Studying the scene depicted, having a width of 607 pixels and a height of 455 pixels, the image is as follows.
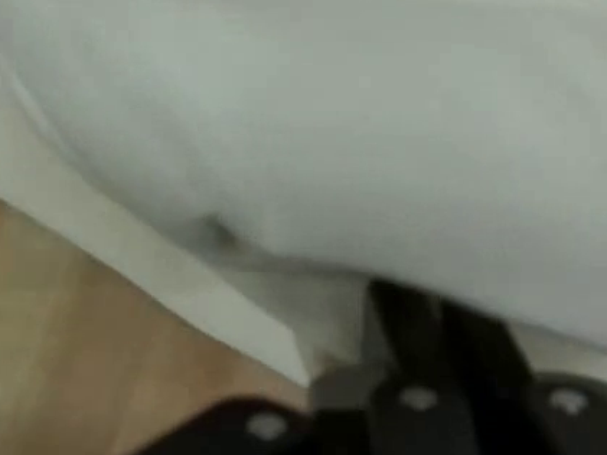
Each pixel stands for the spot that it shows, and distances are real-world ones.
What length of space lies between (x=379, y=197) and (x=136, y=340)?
0.501 ft

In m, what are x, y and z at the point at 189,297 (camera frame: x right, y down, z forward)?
(-0.033, 0.020, 0.299)

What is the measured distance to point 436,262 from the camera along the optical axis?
0.543ft

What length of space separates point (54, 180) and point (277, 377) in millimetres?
91

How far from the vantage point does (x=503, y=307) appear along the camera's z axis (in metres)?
0.167

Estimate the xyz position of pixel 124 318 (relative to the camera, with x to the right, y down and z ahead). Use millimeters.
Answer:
(-51, 26, 298)

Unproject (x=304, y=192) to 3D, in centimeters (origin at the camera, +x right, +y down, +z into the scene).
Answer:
(0.0, -0.6, 16.5)

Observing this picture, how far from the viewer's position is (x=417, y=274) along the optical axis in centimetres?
16.7

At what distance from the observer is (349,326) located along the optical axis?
0.188m

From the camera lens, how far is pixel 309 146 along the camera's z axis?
0.544 feet

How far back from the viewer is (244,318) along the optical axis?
1.003 feet

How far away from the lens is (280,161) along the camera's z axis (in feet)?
0.542

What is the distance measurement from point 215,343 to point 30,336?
0.053 m

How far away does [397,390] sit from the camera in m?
0.129

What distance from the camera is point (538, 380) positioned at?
0.133 m
